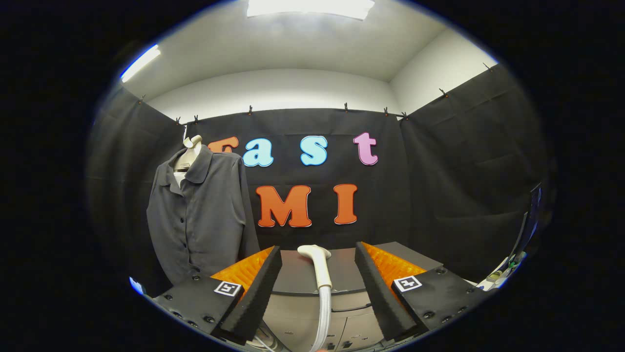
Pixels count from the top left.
The 3D distance between point (217, 253) and point (237, 129) comes to 112.6 cm.
Point (237, 129) lies at roughly 113.0 cm from the camera.
Point (276, 129) has a depth from the camera of 115.3 cm.
From the lens, point (402, 108) is about 193.9 cm away.
The estimated depth of point (363, 186) from the camera is 114.4 cm.
From where the picture was taken, point (421, 175) is about 108.2 cm away.
Between point (262, 95) and point (217, 253), the one that lies farther from the camera is point (262, 95).
